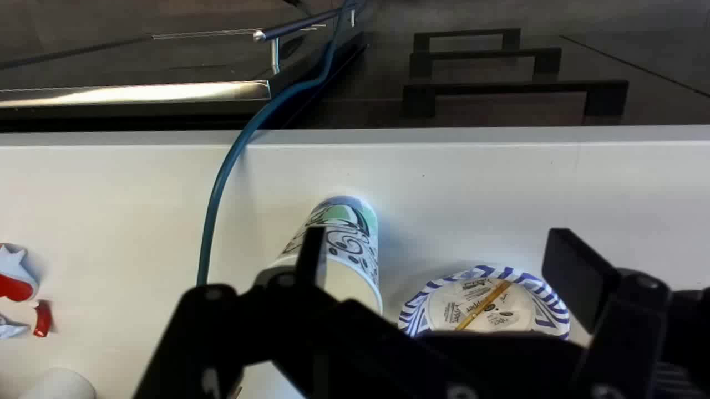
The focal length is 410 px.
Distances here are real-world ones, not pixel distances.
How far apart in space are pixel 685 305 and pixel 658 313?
0.090 feet

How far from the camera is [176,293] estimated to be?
45.0 cm

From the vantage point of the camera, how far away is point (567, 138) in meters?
0.324

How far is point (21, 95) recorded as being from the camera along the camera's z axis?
1.406 ft

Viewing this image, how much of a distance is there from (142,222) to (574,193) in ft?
1.320

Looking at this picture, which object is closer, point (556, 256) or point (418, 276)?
point (556, 256)

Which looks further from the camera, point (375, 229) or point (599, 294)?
point (375, 229)

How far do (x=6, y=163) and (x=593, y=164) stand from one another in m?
0.535

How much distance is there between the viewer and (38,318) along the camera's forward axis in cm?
49.0

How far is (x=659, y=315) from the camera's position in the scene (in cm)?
9.5

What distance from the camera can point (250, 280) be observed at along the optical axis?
0.426m

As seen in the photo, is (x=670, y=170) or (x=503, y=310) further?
(x=503, y=310)

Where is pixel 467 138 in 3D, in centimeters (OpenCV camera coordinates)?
(9.0, -5.2, 33.6)

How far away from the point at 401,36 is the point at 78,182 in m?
1.277

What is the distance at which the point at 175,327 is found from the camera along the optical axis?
95 mm

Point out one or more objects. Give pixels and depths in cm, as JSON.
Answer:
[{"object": "wooden stick", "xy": [482, 305], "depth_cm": 39.8}, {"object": "worktop", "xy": [472, 183], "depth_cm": 34.4}]

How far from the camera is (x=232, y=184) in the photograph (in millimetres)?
376

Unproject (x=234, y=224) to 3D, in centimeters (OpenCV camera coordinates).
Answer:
(-12.0, 2.3, 39.6)
